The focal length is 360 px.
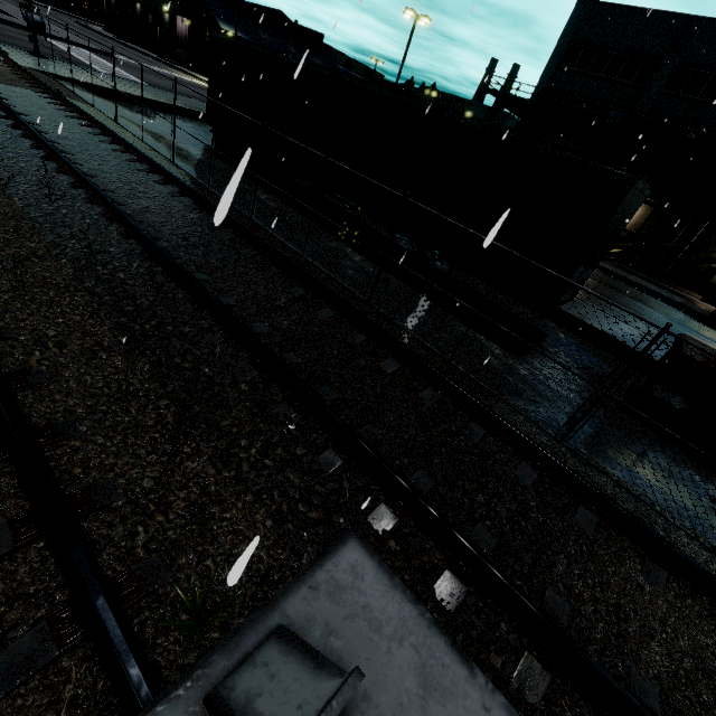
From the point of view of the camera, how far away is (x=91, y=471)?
2.83m

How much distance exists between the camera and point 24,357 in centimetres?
348

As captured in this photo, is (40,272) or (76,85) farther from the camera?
(76,85)

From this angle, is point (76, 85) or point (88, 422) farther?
point (76, 85)

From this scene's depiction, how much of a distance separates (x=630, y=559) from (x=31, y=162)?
39.2 feet

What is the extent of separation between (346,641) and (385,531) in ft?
7.00

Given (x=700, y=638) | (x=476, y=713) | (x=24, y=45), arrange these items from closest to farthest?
(x=476, y=713) < (x=700, y=638) < (x=24, y=45)

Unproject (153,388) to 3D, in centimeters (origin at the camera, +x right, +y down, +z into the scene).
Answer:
(-219, 33, 384)

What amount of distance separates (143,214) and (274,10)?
63.4 m

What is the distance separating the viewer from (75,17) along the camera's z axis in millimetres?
69875

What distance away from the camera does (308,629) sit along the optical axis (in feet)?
4.00

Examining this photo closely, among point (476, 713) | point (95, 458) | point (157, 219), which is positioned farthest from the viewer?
point (157, 219)

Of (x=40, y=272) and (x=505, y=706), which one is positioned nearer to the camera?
(x=505, y=706)

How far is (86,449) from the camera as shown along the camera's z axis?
297cm

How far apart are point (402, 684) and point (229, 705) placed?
56 centimetres

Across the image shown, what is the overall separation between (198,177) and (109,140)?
96.6 inches

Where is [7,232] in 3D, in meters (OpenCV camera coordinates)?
(-5.08, -1.82, 5.18)

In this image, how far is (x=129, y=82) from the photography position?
826 inches

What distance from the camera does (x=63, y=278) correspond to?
482 cm

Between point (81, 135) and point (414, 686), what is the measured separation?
44.6 ft

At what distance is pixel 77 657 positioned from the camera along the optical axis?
2.02m

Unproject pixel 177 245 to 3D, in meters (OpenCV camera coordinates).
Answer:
(-3.24, -2.02, 6.42)

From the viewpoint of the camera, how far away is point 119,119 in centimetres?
1341
